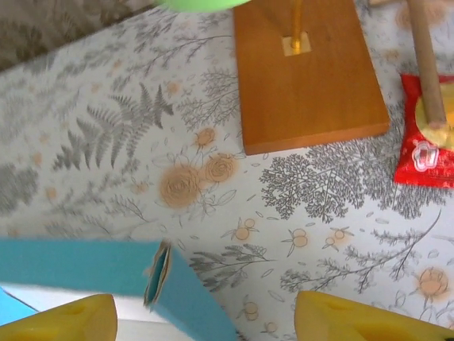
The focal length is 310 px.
Q: Is advancing the gripper 50 cm too little to take its fingertips up to the wooden block at pixel (303, 71)?
A: No
Q: Where the wooden block at pixel (303, 71) is the reference, is the packet right or left of it in the photo?
A: Right
